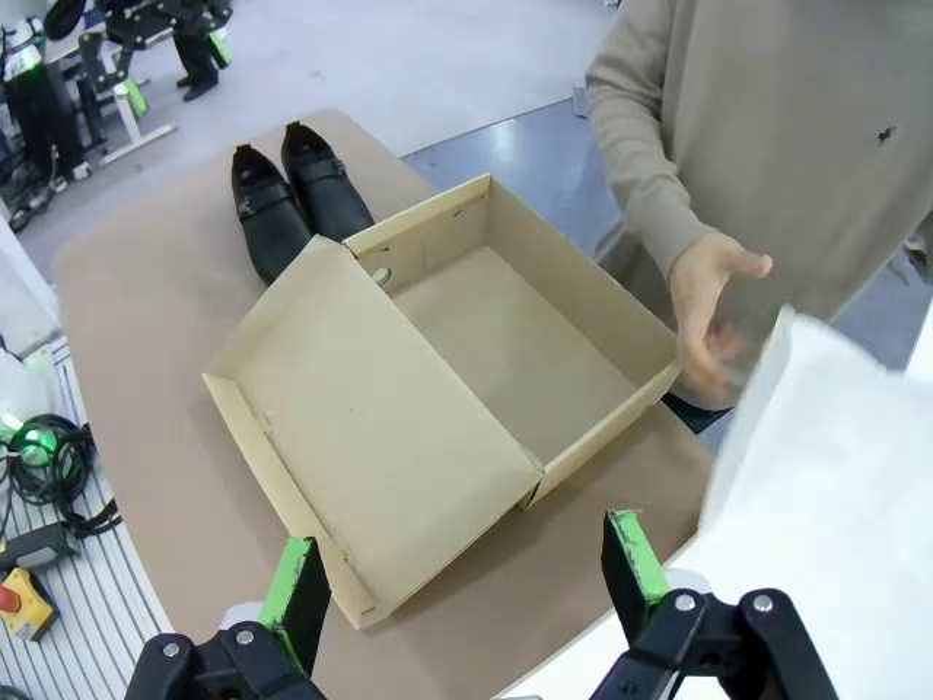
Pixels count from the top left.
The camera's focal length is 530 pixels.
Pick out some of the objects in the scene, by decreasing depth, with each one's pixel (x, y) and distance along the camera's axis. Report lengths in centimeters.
black shoe: [333, 207], 67.7 cm
black shoe: [276, 232], 65.0 cm
open cardboard box: [435, 372], 47.2 cm

